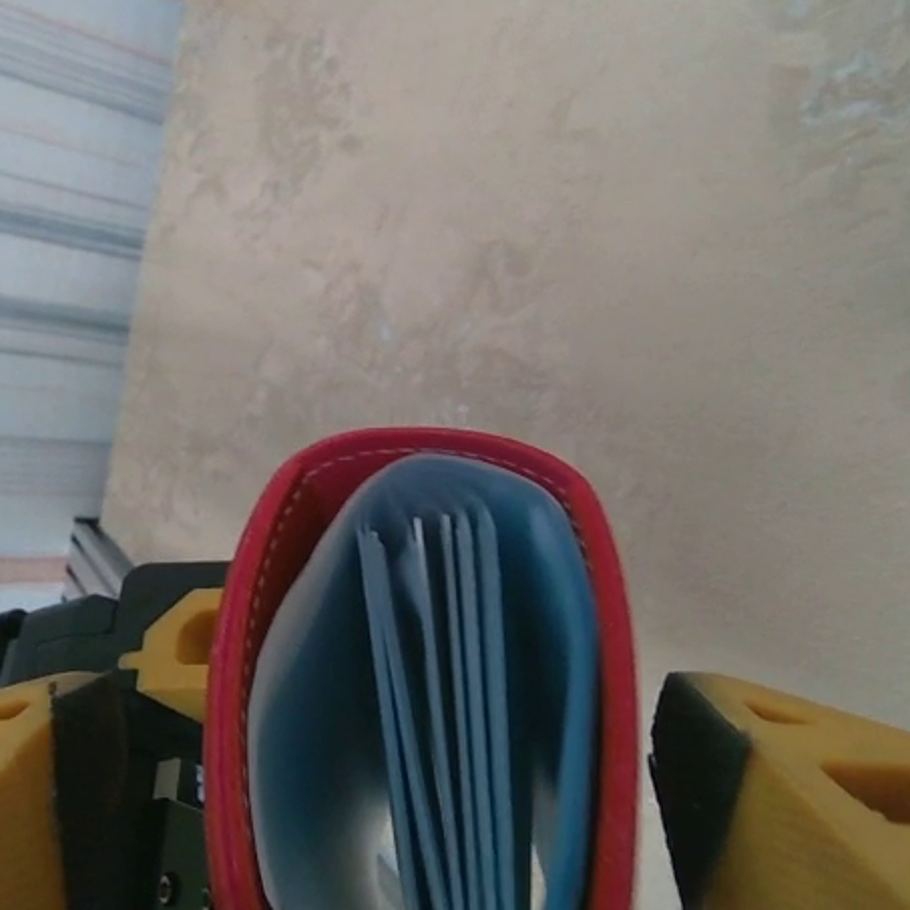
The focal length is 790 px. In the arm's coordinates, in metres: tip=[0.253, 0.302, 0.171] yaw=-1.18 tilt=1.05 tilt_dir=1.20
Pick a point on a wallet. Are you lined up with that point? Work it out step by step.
Wallet: pixel (418, 748)
Where the gripper would land if lowered vertically: (907, 634)
Offset right in the image ≈ 0.007 m, after correcting for the viewing angle (in raw pixels, the point is left of the landing spot)
Offset up in the image ≈ -0.003 m
Image right, in the arm's axes = (cos(yaw), sin(yaw)) = (cos(-1.18), sin(-1.18)) = (0.381, -0.925)
Image up, in the arm's axes = (-sin(yaw), cos(yaw)) = (0.925, 0.381)
Move = offset right * image right + offset up * image up = 0.007 * (0.381, -0.925) + (-0.003) * (0.925, 0.381) = (0.000, -0.008) m
Goal = tip + move = (0.253, 0.302) + (0.000, -0.008) = (0.253, 0.294) m
Distance to move = sqrt(0.000^2 + (-0.008)^2) = 0.008 m
Lined up (within 0.02 m)? 0.008 < 0.02, so yes
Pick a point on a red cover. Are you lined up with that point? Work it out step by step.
Red cover: pixel (320, 477)
Where the gripper would land if lowered vertically: (907, 634)
Offset right in the image ≈ -0.016 m
Offset up in the image ≈ 0.029 m
Image right, in the arm's axes = (cos(yaw), sin(yaw)) = (cos(-1.18), sin(-1.18)) = (0.381, -0.925)
Image up, in the arm's axes = (-sin(yaw), cos(yaw)) = (0.925, 0.381)
Move = offset right * image right + offset up * image up = -0.016 * (0.381, -0.925) + 0.029 * (0.925, 0.381) = (0.021, 0.026) m
Goal = tip + move = (0.253, 0.302) + (0.021, 0.026) = (0.274, 0.328) m
Distance to move = sqrt(0.021^2 + 0.026^2) = 0.033 m
Lined up (within 0.02 m)? 0.033 >= 0.02, so no
